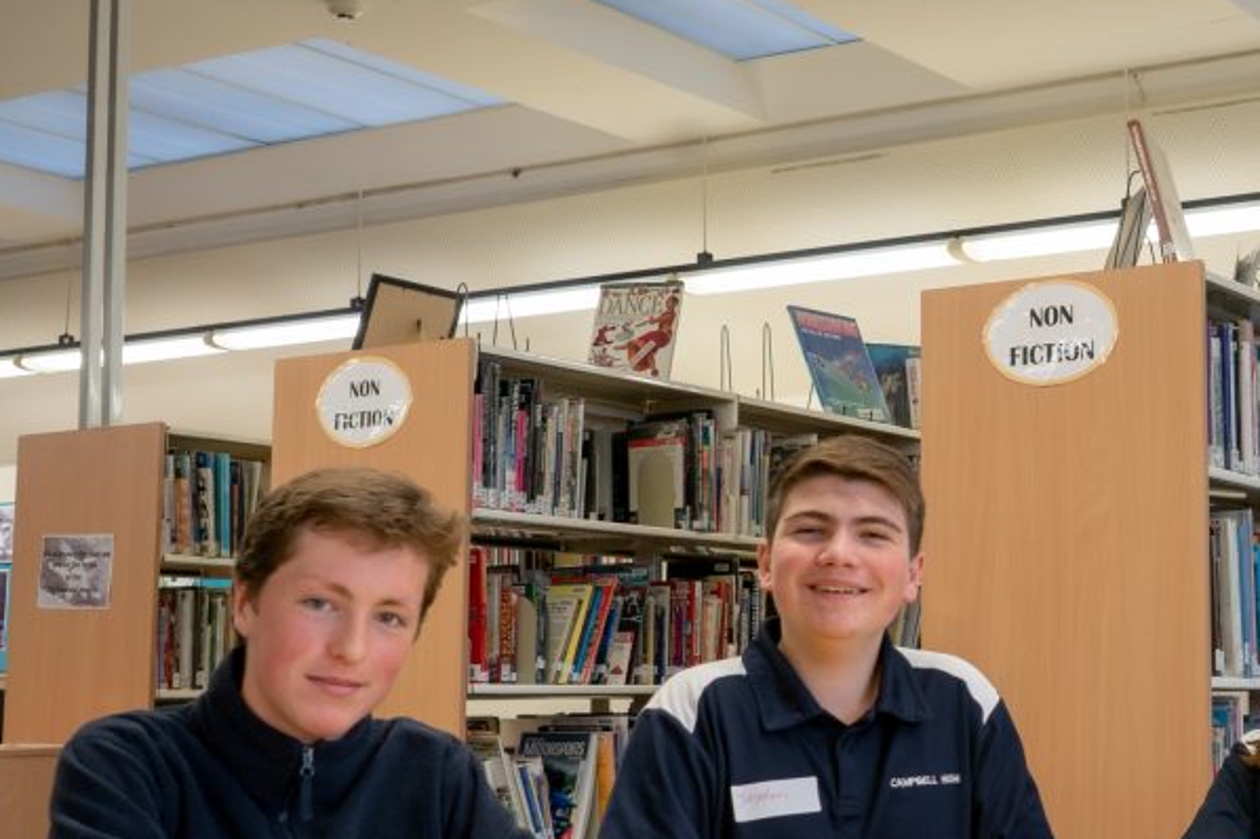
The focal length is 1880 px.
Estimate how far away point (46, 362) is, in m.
11.062
